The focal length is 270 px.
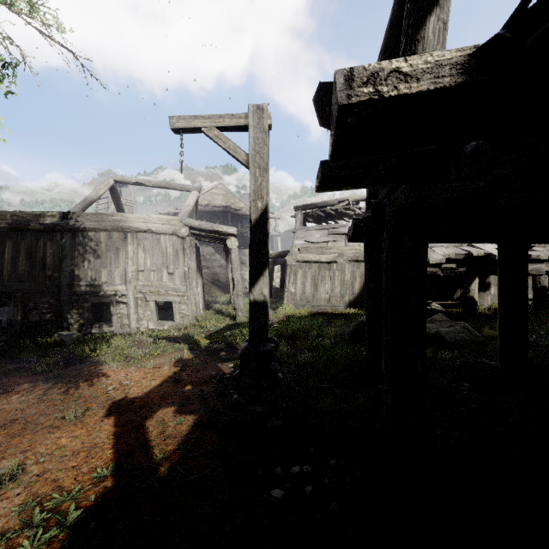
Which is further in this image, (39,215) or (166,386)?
(39,215)

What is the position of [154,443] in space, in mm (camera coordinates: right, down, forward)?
(-1685, 2386, 3865)

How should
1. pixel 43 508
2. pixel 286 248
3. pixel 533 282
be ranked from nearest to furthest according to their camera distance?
1. pixel 43 508
2. pixel 533 282
3. pixel 286 248

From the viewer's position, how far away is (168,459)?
3.50 meters

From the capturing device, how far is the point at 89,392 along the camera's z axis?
19.1ft

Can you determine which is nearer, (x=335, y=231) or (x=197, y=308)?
(x=197, y=308)

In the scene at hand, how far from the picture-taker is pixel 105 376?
6.69m

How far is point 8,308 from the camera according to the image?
15766 mm

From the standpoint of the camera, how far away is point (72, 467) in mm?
3484

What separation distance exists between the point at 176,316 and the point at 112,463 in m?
8.92

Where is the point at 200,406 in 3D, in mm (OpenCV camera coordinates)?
(-1327, 2355, 4910)

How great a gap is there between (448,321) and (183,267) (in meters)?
10.2

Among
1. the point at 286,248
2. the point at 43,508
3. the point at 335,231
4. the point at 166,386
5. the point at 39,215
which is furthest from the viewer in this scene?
the point at 286,248

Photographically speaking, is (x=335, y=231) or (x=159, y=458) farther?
(x=335, y=231)

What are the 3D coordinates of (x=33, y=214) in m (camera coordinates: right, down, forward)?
(-9.72, -2.40, 11.05)

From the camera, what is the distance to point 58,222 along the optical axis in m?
11.2

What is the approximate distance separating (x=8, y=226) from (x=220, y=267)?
18.9 m

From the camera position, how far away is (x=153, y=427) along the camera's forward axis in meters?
4.30

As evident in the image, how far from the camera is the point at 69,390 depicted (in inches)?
234

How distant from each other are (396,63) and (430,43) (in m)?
2.42

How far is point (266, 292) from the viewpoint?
13.4ft

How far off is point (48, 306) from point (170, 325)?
186 inches

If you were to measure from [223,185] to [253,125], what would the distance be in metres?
33.0
